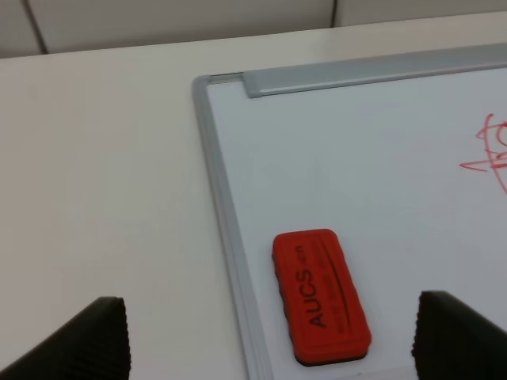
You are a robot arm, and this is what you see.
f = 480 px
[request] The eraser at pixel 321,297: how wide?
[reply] about 0.058 metres
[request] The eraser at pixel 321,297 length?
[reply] about 0.111 metres
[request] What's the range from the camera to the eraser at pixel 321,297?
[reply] about 0.379 metres
